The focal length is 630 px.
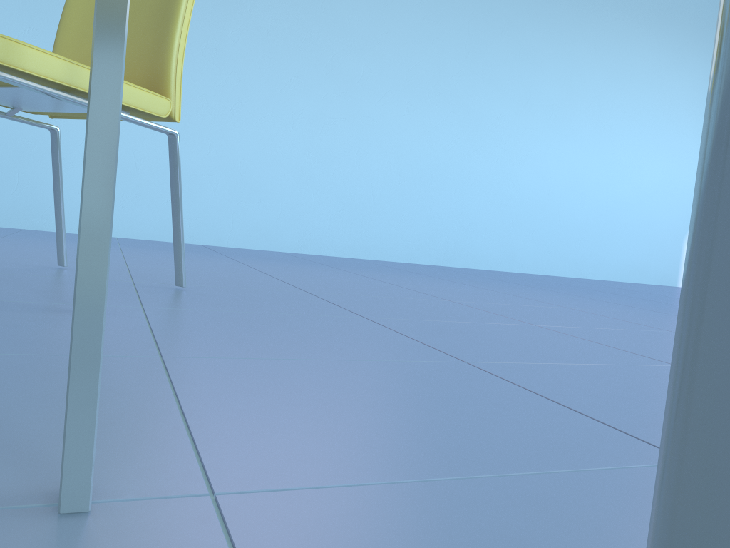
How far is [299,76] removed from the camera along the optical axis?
10.5 ft

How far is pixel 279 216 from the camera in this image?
3.25m

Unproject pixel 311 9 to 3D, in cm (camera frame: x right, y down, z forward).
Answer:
(-27, -133, 319)

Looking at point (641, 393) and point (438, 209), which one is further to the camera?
point (438, 209)

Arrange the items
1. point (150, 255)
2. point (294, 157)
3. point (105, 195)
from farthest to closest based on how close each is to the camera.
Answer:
point (294, 157) > point (150, 255) > point (105, 195)

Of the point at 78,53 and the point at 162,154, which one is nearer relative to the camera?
the point at 78,53

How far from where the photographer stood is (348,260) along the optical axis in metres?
3.16

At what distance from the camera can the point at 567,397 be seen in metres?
0.70

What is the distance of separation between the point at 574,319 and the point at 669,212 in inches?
118

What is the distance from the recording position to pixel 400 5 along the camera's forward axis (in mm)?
3357

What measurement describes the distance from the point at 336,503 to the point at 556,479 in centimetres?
17

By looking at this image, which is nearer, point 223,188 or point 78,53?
point 78,53

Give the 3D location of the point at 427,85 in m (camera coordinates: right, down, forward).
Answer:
(0.34, -1.03, 3.44)

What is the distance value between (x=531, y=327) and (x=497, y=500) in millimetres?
917

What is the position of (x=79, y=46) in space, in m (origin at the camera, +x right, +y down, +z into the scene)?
(-0.60, -0.48, 1.33)

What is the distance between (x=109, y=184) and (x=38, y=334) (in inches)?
19.9

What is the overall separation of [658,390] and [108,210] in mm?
707

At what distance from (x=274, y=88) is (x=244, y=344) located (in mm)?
2598

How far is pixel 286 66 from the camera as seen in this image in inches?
125

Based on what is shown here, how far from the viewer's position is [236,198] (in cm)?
317

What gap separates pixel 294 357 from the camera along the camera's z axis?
0.76m

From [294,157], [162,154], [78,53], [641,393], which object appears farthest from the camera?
[294,157]

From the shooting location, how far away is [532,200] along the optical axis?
147 inches
